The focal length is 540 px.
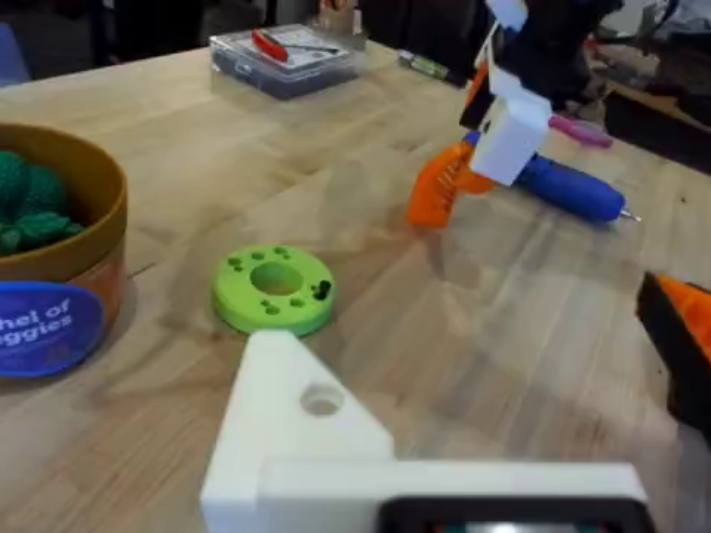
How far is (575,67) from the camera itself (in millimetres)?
363

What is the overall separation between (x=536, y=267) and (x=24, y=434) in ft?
1.399

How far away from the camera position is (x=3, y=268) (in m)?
0.249

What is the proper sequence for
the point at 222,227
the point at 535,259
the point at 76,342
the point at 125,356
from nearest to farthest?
the point at 76,342
the point at 125,356
the point at 222,227
the point at 535,259

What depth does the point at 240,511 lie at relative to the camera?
91mm

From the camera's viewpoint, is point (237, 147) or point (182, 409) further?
point (237, 147)

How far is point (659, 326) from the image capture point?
0.500 ft

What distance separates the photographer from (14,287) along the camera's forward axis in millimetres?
257

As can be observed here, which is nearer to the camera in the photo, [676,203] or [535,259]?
[535,259]

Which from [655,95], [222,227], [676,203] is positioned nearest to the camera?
[222,227]

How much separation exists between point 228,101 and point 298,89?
0.101 metres

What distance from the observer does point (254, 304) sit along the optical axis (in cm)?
37.6

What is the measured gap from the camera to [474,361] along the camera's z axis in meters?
0.399

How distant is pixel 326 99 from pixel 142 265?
0.422 metres

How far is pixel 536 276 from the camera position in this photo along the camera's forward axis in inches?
19.96

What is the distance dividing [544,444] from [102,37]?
2927mm

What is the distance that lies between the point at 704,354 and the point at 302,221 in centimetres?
40.2

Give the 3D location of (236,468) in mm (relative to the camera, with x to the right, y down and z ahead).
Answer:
(-20, 35, 94)

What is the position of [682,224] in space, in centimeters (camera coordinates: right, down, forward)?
(41.7, -5.4, 66.4)

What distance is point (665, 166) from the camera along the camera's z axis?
0.822 m

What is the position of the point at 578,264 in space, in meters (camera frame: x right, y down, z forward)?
(0.229, -0.002, 0.539)

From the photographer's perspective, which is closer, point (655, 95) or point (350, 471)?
point (350, 471)

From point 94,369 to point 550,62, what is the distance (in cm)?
35.5
